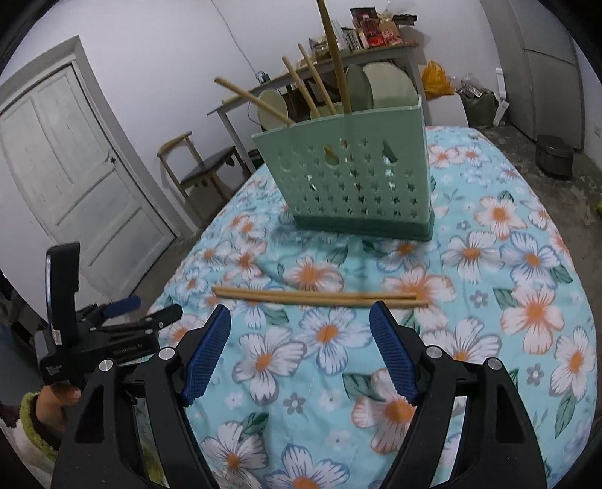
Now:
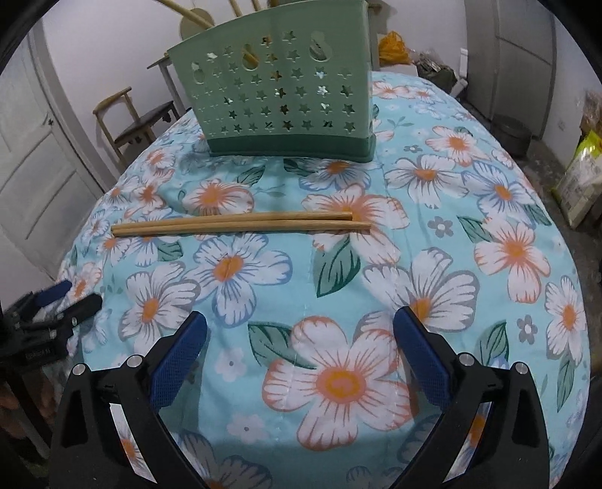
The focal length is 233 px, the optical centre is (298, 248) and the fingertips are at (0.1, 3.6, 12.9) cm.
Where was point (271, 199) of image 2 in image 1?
[357, 281]
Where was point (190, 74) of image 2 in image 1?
[277, 161]
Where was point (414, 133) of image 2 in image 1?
[465, 207]
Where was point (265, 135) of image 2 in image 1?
[345, 217]
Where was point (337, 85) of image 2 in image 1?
[403, 183]
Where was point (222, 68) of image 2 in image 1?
[306, 161]
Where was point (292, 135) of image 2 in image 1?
[368, 220]
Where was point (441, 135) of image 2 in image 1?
[486, 208]
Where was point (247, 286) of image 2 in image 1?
[341, 348]
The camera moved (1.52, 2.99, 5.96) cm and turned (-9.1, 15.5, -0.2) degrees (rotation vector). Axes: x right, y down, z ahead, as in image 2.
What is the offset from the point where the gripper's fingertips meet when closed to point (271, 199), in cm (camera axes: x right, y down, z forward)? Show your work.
In image 1: (357, 281)
Lens distortion: small
With the camera's turn undone = (357, 281) rotated by (9.1, -15.5, 0.2) degrees = (292, 243)
Shift in y = 243 - 199 = 44 px
Pixels from centre = 243 - 248 = -5 px
Depth = (focal length * move down - pixels from centre * move ahead) / shift = (233 * 2.99 - (-5) * 5.96) / 44 = (696.67 - (-29.8)) / 44 = 726.47 / 44 = 16.5 cm
Right of the camera = (x - centre x) * depth / focal length = (271 - 298) * 16.5 / 233 = -1.9 cm
Down from the camera = (y - centre y) * depth / focal length = (199 - 248) * 16.5 / 233 = -3.5 cm
Offset = (right, down, depth) - fingertips = (-1.9, -3.5, 16.5) - (0.1, 3.6, 12.9) = (-2.0, -7.1, 3.6) cm
Would closing now pinch that exact spot? no
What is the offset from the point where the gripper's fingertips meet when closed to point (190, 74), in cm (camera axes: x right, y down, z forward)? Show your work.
In image 1: (277, 161)
Lens distortion: too large to triangulate
Depth by eye: about 15.6 cm
Right of the camera: about -10.2 cm
Down from the camera: about -16.6 cm
Offset = (right, down, depth) - fingertips = (-10.2, -16.6, 15.6) - (0.1, 3.6, 12.9) = (-10.3, -20.2, 2.7) cm
Would closing now pinch that exact spot? no
